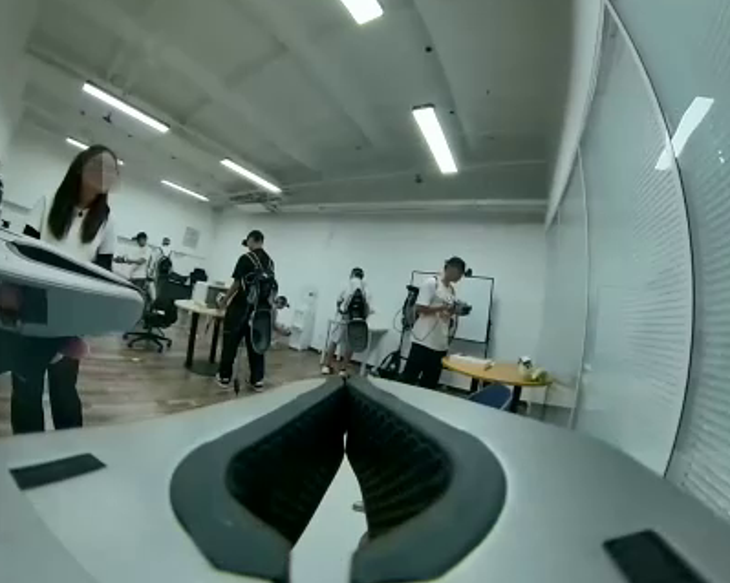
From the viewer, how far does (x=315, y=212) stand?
5.788 metres

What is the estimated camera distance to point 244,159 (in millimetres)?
5174

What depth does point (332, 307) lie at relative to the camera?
206.77 inches

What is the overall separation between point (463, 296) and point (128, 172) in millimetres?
7752

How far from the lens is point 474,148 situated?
372.7 centimetres

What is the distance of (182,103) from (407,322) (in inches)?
188.05

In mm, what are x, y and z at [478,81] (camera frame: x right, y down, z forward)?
(1314, -2271, 2429)

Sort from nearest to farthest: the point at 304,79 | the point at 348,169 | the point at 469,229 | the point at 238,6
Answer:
the point at 238,6, the point at 304,79, the point at 469,229, the point at 348,169

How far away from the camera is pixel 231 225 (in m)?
7.295

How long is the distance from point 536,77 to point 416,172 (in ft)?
6.243

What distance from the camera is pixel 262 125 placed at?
3.829m

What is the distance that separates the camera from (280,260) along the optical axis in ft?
19.835

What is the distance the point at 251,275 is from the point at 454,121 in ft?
10.729

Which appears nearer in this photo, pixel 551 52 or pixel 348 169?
pixel 551 52

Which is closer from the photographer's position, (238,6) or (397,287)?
(238,6)

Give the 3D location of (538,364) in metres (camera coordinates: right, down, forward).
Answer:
(2.079, 0.928, 3.096)

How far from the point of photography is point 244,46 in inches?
89.79

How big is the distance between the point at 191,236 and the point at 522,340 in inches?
299.23

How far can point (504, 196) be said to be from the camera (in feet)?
12.963

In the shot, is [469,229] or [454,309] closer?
[454,309]

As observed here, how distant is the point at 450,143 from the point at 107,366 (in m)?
5.290

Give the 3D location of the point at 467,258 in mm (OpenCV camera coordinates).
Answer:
(1573, -475, 4124)

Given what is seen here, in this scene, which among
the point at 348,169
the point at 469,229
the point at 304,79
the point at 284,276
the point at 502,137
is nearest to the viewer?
the point at 304,79
